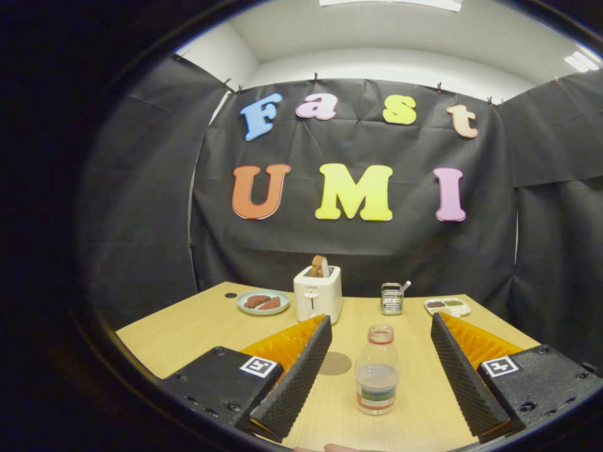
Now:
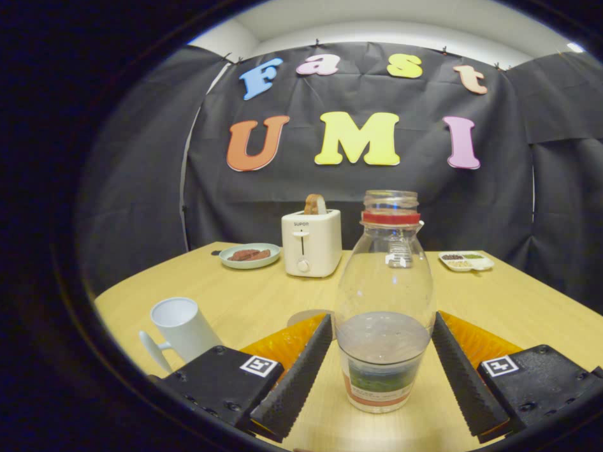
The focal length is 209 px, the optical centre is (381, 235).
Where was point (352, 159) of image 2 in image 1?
[349, 215]
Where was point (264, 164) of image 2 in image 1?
[269, 215]
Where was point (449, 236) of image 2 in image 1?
[434, 283]
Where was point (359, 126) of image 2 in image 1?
[355, 180]
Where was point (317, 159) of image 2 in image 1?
[317, 214]
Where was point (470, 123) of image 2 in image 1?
[458, 174]
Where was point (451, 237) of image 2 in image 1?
[436, 283]
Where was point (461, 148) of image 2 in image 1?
[449, 201]
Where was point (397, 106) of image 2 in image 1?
[391, 158]
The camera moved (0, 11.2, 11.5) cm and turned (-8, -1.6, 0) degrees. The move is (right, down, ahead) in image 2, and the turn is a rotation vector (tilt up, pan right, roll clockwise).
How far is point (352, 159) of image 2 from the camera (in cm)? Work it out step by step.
In image 1: (349, 215)
Lens distortion: too large to triangulate
Depth ≈ 77.9 cm
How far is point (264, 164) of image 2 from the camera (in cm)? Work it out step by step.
In image 1: (269, 215)
Lens distortion: too large to triangulate
Depth ≈ 75.2 cm
